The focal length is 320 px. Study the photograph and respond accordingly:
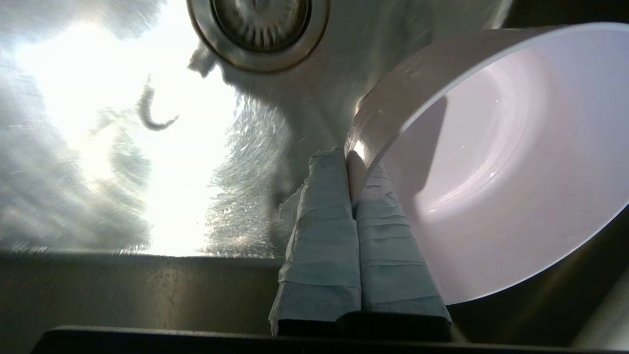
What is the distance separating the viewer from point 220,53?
0.296 meters

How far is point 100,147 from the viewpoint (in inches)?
11.95

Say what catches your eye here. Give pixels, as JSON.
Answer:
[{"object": "pink bowl", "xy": [497, 172]}, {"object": "drain strainer", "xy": [260, 24]}]

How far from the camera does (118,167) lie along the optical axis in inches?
12.33

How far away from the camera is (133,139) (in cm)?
30.9
